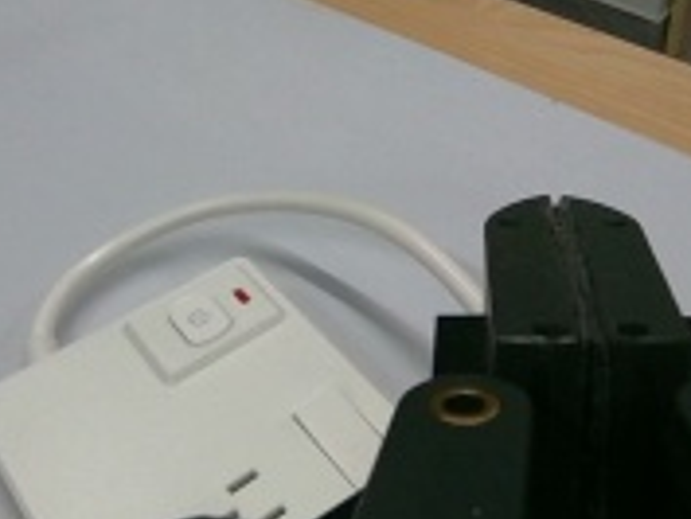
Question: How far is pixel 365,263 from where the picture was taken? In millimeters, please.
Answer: Estimated at 302 millimeters.

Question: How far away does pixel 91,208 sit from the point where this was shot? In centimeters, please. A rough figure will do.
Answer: It's 33 centimeters away.

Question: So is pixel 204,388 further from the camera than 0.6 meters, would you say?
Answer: Nope.

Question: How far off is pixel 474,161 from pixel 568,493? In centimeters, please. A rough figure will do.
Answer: It comes to 27 centimeters.

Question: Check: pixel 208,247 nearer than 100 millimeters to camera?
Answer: Nope.

